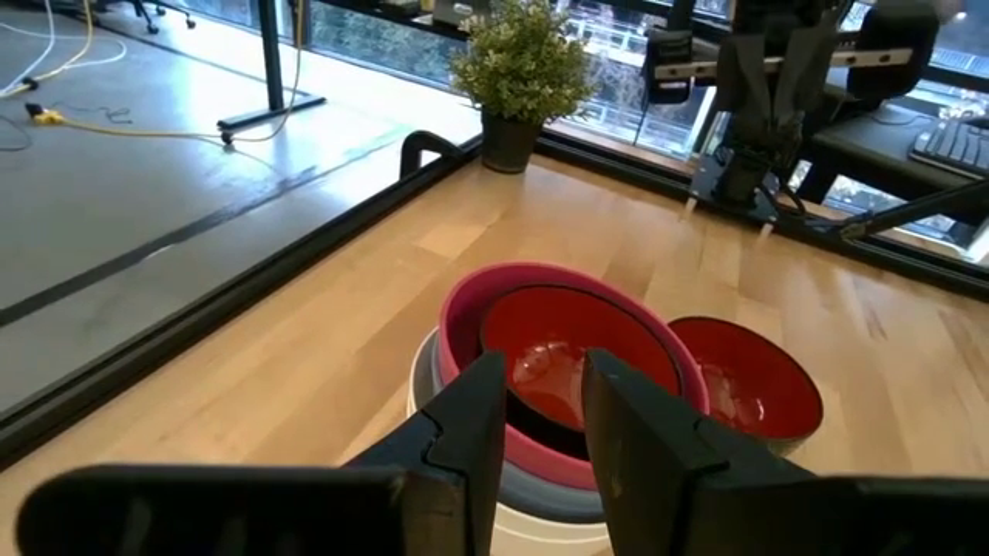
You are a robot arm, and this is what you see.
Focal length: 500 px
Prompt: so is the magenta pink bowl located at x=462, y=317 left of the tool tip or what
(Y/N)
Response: Y

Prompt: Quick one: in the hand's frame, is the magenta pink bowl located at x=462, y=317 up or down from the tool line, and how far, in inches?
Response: 2.2 inches down

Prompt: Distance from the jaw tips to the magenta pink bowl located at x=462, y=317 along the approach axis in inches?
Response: 6.1 inches

